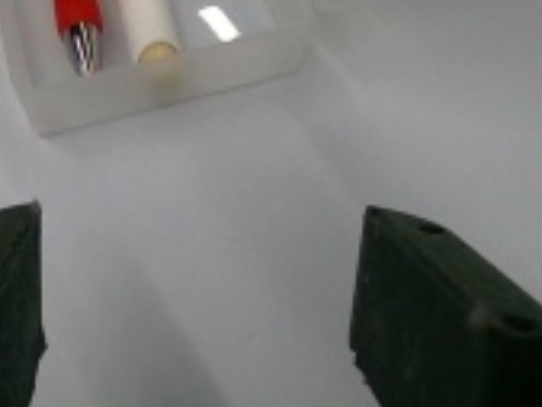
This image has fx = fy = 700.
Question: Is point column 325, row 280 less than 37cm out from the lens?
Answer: Yes

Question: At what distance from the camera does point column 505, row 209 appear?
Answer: 16.9cm

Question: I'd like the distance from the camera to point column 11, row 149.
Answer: 16.3cm

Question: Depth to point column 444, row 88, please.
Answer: 18.2cm

